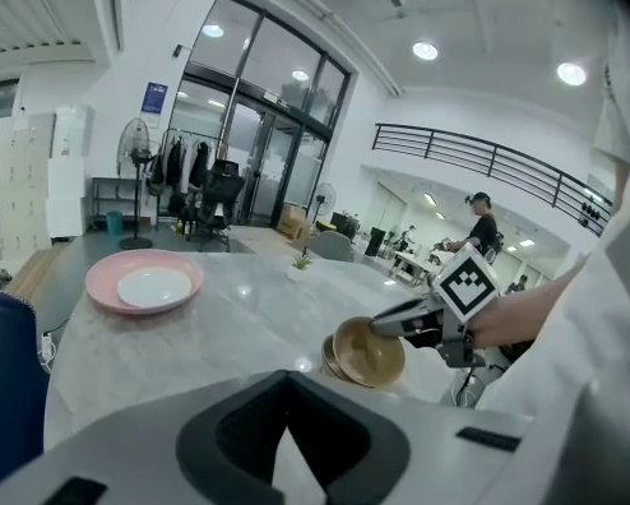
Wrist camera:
please estimate depth for the surface at x=265, y=239
Use m. Leave out the unit.
3.53
What distance separates the surface at x=167, y=219 from the camera (m)? Leave out the unit.
2.74
What's the 3D distance the surface at x=167, y=219 to the surface at x=151, y=121 (m)? Leave out the unit.
1.60
